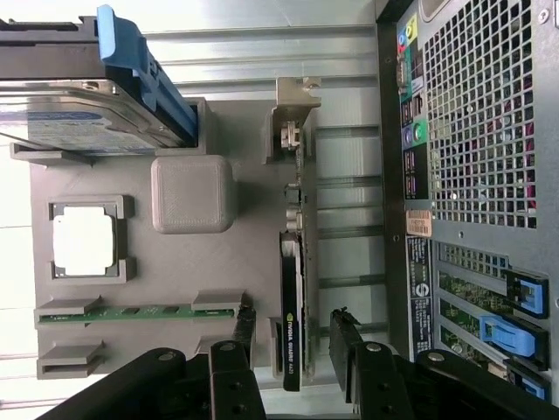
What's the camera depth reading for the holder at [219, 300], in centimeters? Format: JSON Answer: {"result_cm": 25.1}
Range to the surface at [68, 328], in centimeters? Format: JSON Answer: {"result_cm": 26.2}
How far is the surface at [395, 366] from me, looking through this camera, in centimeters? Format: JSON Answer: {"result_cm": 9.1}
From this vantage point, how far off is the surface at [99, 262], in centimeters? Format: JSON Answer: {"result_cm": 24.7}
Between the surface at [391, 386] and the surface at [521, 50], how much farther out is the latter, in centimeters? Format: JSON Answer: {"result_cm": 5.6}
